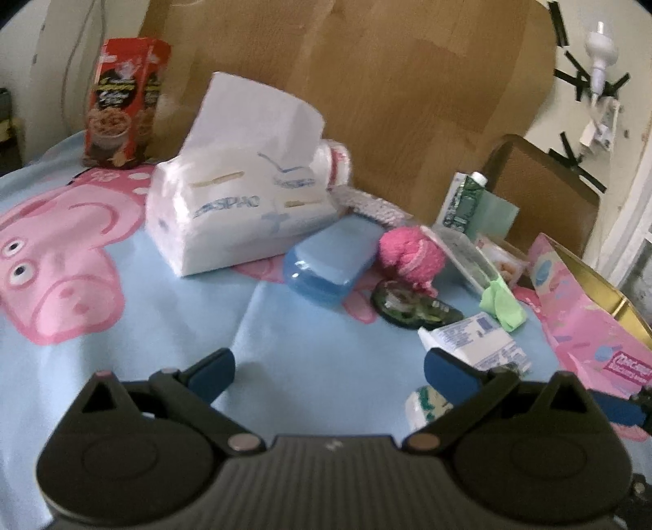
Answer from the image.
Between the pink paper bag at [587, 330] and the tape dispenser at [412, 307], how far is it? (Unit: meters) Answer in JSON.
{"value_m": 0.251}

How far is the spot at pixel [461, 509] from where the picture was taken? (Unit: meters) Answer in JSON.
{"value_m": 0.038}

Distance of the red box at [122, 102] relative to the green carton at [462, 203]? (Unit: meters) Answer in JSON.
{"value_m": 0.538}

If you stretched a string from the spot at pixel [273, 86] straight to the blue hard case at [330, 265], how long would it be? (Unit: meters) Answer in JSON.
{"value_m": 0.393}

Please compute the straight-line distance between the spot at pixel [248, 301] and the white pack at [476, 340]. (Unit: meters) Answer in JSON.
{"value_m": 0.176}

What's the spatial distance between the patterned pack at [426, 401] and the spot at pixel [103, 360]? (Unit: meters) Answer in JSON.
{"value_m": 0.171}

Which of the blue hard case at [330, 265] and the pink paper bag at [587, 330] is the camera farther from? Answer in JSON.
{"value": "pink paper bag"}

